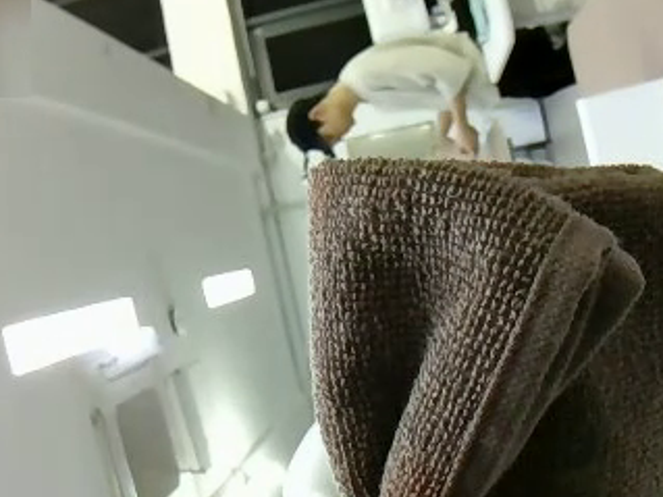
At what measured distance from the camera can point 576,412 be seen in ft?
0.444

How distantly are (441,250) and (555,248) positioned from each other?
0.021m

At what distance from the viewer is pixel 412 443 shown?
0.120m

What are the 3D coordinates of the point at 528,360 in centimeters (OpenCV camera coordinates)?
(3.1, 1.7, 11.5)

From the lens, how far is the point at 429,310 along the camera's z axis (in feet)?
0.421

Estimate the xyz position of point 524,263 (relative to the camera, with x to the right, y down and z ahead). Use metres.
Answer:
(0.030, 0.002, 0.117)

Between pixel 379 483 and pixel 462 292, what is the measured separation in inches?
1.46

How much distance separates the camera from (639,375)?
0.138 meters

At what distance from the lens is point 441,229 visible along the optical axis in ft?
0.421

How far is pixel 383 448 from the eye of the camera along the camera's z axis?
13.1 cm

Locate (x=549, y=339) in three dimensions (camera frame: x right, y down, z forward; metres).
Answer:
(0.035, 0.014, 0.116)

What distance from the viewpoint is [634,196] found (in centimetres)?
14.1

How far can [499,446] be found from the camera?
0.382 ft

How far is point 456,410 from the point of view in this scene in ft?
0.383

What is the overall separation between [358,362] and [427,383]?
16 mm
